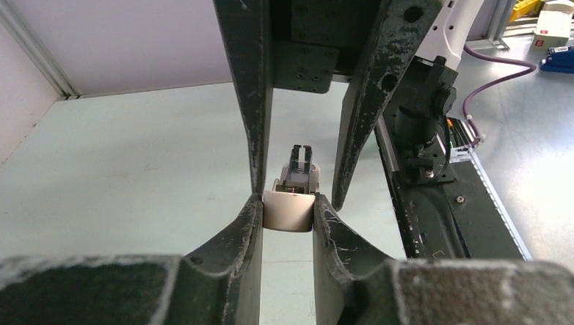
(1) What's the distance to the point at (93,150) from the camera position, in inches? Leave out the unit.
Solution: 24.0
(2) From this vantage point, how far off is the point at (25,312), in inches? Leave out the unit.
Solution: 1.3
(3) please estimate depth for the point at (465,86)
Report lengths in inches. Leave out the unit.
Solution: 23.5
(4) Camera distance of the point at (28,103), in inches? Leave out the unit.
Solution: 27.5
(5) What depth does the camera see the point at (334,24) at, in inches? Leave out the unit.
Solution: 6.0
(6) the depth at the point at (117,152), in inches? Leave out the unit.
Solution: 23.4
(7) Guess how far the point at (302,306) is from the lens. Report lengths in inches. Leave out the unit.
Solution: 14.3
